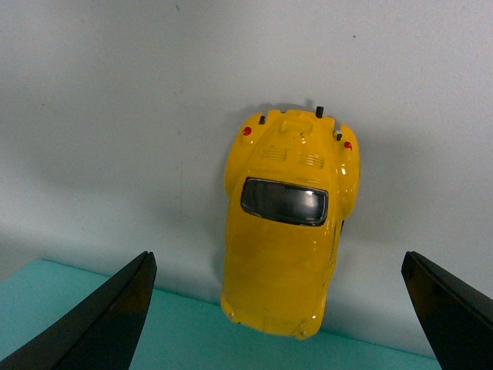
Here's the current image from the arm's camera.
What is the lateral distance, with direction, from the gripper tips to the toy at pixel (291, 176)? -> 5 millimeters right
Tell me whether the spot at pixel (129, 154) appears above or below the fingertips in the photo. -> above
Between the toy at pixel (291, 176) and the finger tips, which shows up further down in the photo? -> the finger tips
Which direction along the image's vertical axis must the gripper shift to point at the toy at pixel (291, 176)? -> up
